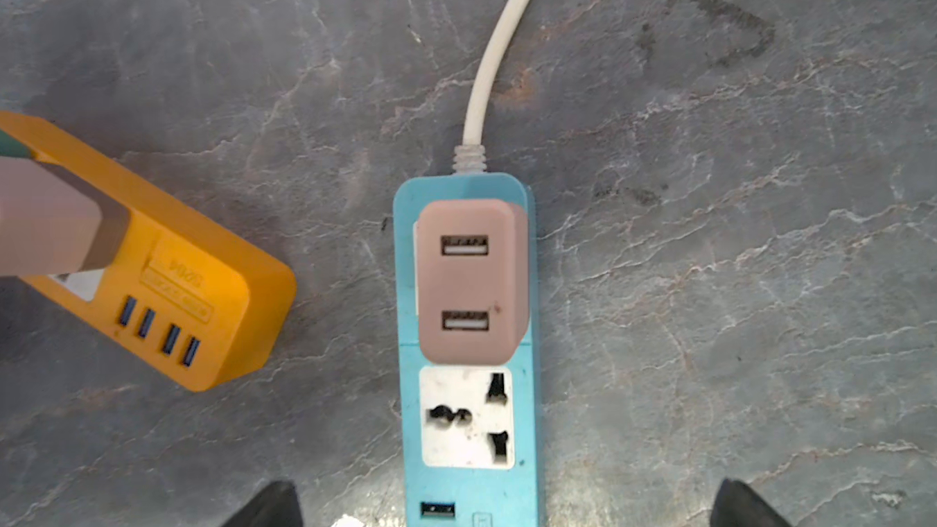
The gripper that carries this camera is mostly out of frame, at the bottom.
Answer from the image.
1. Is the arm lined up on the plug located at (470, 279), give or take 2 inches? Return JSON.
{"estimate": true}
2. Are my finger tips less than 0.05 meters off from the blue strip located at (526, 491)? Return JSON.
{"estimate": false}
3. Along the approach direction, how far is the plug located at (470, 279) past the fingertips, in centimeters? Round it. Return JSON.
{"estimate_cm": 4}
